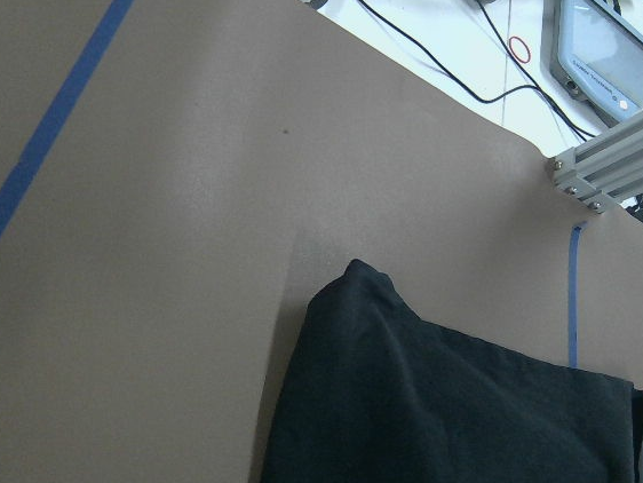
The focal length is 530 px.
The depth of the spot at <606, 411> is 40.1 cm.
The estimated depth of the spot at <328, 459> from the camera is 28.6 cm.
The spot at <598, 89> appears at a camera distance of 74.3 cm.
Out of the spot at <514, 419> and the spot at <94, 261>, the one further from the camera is the spot at <514, 419>.
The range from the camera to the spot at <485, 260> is 40.8 cm.
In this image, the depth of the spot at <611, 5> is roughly 91.2 cm.
